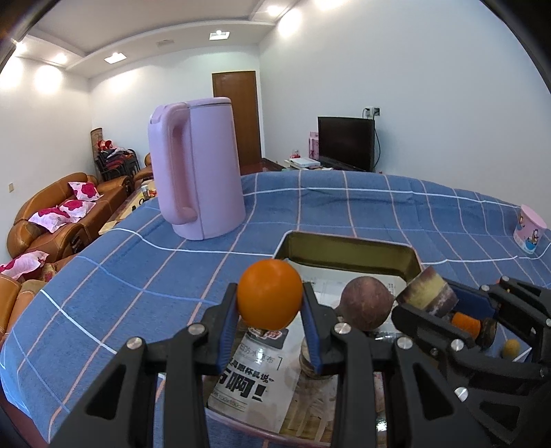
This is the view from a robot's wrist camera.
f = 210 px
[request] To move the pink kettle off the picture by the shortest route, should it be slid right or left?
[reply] Left
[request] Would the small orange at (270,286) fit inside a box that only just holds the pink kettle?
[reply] Yes
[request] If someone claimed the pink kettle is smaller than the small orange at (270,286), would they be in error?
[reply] Yes
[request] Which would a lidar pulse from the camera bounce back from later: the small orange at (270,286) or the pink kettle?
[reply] The pink kettle
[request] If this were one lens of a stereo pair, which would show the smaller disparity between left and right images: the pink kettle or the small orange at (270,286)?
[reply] The pink kettle
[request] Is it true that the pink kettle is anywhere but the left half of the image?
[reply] No
